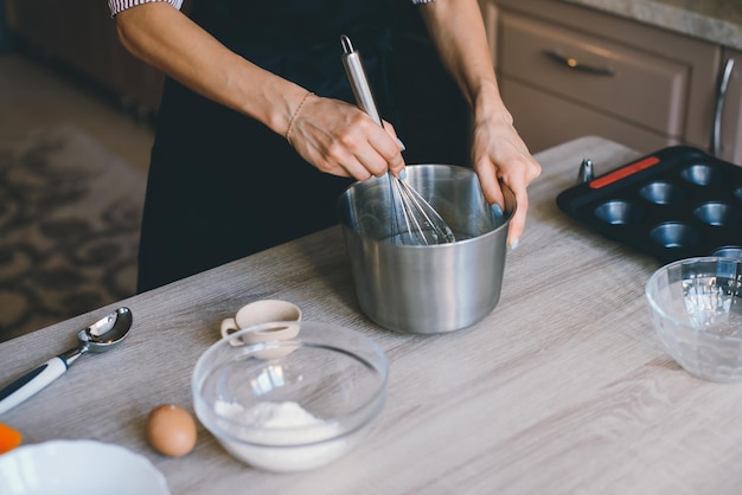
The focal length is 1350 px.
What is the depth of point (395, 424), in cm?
130.7
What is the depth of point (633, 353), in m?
1.40
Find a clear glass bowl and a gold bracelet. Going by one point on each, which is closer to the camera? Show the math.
Clear glass bowl: pixel (289, 394), depth ≈ 133.5 cm
Gold bracelet: pixel (294, 117), depth ≈ 149.9 cm
Depths: 133.5 < 149.9
Closer: clear glass bowl
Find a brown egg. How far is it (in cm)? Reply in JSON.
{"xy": [171, 430], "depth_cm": 126.7}
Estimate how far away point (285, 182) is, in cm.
183.2
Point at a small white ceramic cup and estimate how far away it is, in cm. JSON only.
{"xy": [261, 317], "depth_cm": 143.9}
